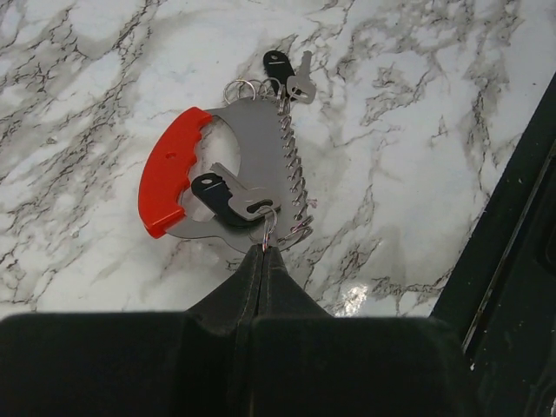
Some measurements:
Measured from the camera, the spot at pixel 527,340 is 9.1 in away.
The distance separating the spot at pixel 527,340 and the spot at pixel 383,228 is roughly 4.9 in.
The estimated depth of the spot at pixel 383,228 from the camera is 9.6 in.
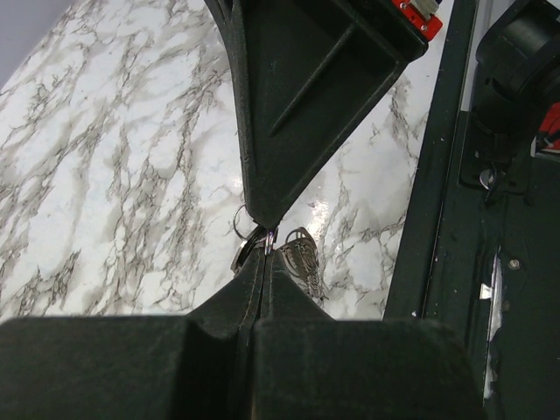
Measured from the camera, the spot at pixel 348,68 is 4.9 in away.
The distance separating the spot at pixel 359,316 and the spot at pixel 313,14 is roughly 11.8 in.
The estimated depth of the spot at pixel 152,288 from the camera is 15.7 in.
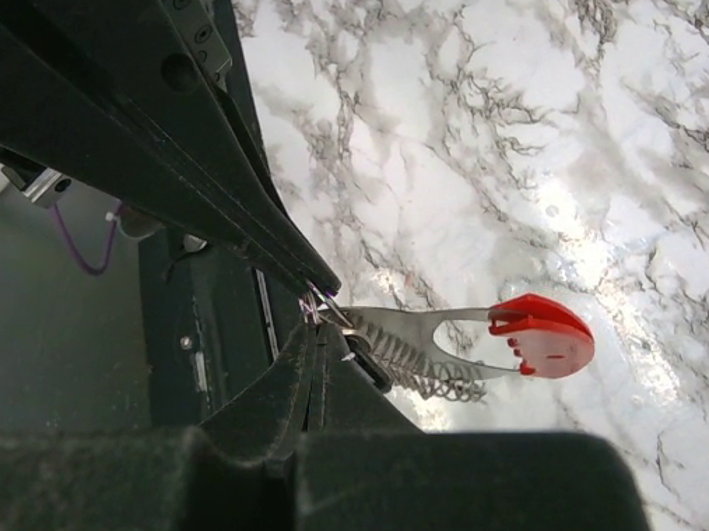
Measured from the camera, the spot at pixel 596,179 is 14.8 in away.
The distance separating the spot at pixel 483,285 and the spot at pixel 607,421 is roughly 4.5 in.
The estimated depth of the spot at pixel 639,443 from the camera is 12.2 in.
